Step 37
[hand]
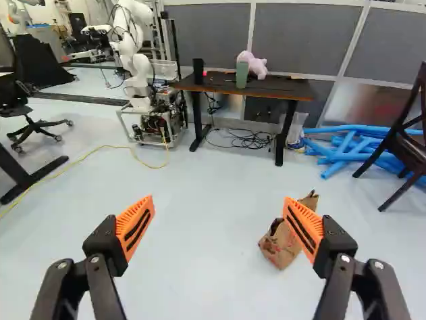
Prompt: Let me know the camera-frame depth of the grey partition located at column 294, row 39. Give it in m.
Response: 1.40

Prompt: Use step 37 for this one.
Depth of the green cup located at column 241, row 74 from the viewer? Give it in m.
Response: 1.18

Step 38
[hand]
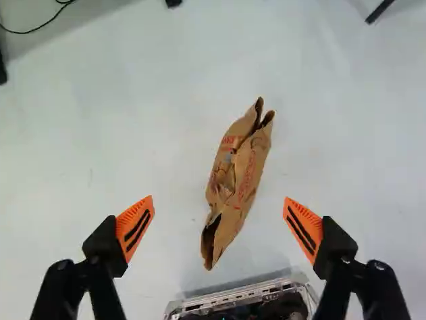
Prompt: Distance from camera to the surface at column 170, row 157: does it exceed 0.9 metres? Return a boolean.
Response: false

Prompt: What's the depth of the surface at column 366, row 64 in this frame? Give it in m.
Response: 0.63

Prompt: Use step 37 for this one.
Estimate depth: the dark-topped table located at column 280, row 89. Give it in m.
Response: 1.23

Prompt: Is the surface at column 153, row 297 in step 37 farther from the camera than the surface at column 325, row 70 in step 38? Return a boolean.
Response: true

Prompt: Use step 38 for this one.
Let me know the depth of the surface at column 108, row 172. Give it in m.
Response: 0.71

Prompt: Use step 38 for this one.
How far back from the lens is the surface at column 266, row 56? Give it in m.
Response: 0.66

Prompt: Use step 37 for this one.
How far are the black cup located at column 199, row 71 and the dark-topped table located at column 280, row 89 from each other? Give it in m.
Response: 0.65

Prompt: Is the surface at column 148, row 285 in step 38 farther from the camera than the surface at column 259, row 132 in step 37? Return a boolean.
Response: false

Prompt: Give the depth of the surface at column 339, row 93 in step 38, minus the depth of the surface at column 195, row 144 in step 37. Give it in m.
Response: -1.11

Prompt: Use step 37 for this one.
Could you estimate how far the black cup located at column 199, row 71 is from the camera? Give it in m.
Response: 1.30

